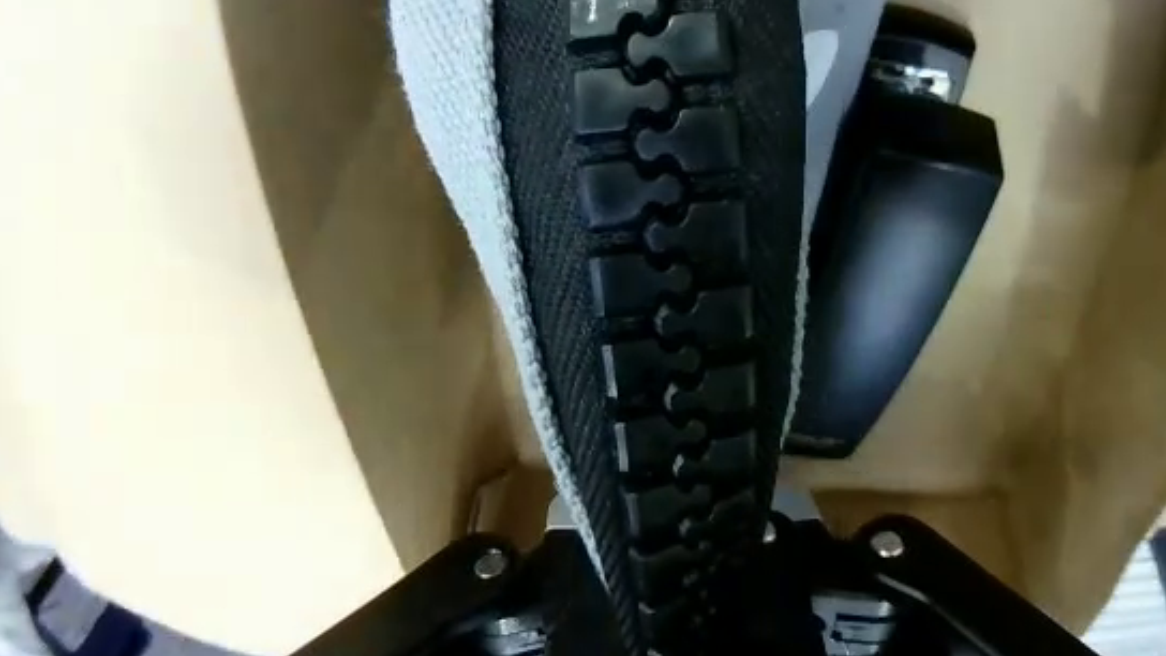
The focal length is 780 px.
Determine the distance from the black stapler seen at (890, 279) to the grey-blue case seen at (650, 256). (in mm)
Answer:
101 millimeters
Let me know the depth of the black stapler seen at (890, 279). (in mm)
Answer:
155 millimeters
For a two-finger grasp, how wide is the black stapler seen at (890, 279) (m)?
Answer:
0.032 meters
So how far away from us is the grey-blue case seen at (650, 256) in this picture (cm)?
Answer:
6.8 centimeters
